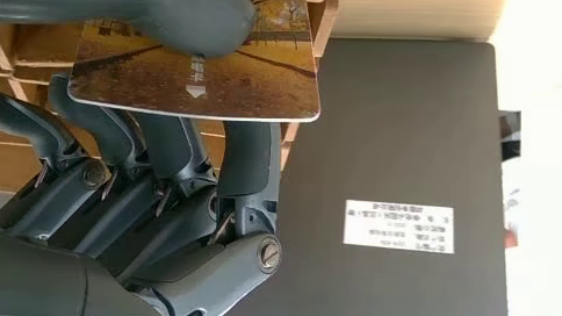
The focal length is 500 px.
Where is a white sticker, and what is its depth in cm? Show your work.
Location: (384, 224)
Opposite edges: (345, 222), (453, 230)
Apparent size = √((453 - 345)² + (230 - 222)²) = 108 px
Real size ≈ 6.5 cm
Distance = focal length · real size / apparent size = 500 · 6.5 / 108 = 30.1 cm
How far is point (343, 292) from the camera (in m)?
0.304
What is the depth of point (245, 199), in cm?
14.5
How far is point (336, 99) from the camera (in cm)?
35.8
